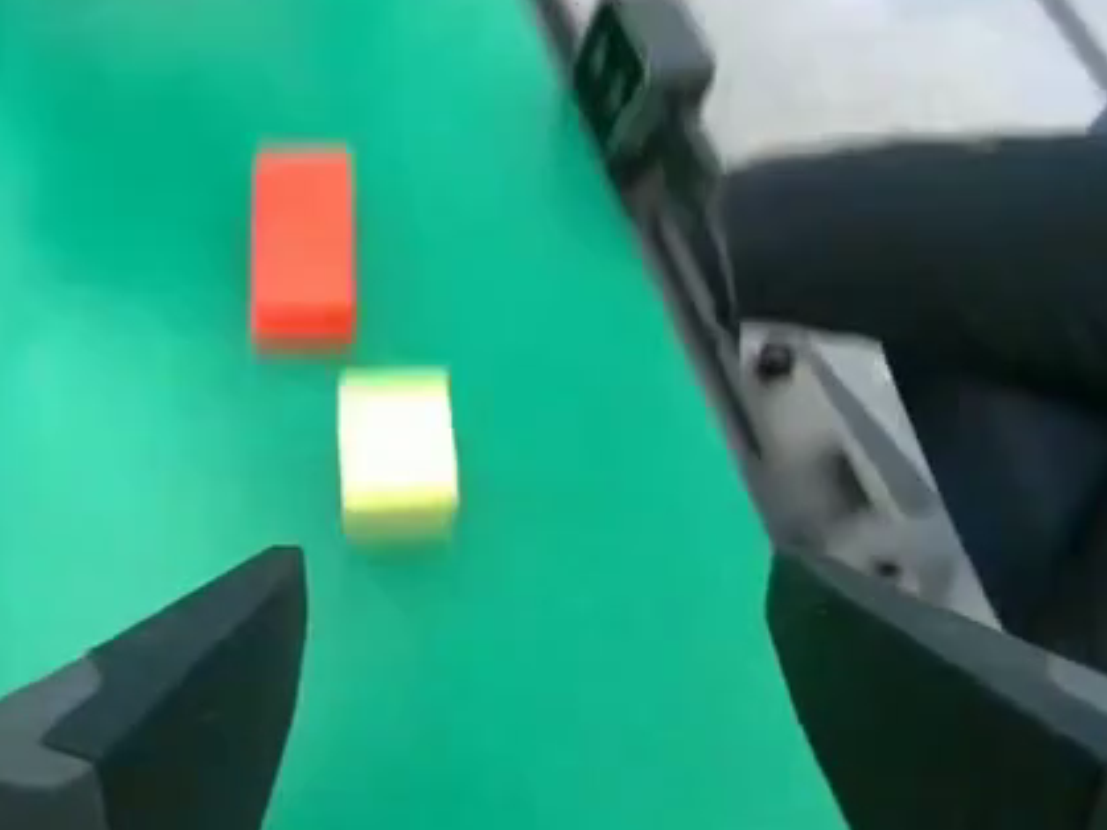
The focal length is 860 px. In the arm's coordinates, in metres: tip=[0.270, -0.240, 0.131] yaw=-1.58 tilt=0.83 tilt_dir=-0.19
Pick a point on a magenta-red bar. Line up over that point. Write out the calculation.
Magenta-red bar: pixel (299, 239)
Spot straight below the gripper: (393, 748)
Error right in the image ≈ -0.038 m
Error up in the image ≈ 0.149 m
Image right, in the arm's axes = (cos(yaw), sin(yaw)) = (cos(-1.58), sin(-1.58)) = (-0.009, -1.000)
Image up, in the arm's axes = (-sin(yaw), cos(yaw)) = (1.000, -0.009)
Move = error right · image right + error up · image up = -0.038 · (-0.009, -1.000) + 0.149 · (1.000, -0.009) = (0.149, 0.037) m
Goal = tip + move = (0.270, -0.240) + (0.149, 0.037) = (0.419, -0.203) m
Length of the move = √(0.149² + 0.037²) = 0.154 m
Lined up to begin with (within 0.02 m)? 0.154 ≥ 0.02, so no
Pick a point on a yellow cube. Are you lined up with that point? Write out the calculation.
Yellow cube: pixel (394, 453)
Spot straight below the gripper: (393, 748)
Error right in the image ≈ -0.008 m
Error up in the image ≈ 0.069 m
Image right, in the arm's axes = (cos(yaw), sin(yaw)) = (cos(-1.58), sin(-1.58)) = (-0.009, -1.000)
Image up, in the arm's axes = (-sin(yaw), cos(yaw)) = (1.000, -0.009)
Move = error right · image right + error up · image up = -0.008 · (-0.009, -1.000) + 0.069 · (1.000, -0.009) = (0.069, 0.007) m
Goal = tip + move = (0.270, -0.240) + (0.069, 0.007) = (0.339, -0.233) m
Length of the move = √(0.069² + 0.007²) = 0.069 m
Lined up (within 0.02 m)? 0.069 ≥ 0.02, so no
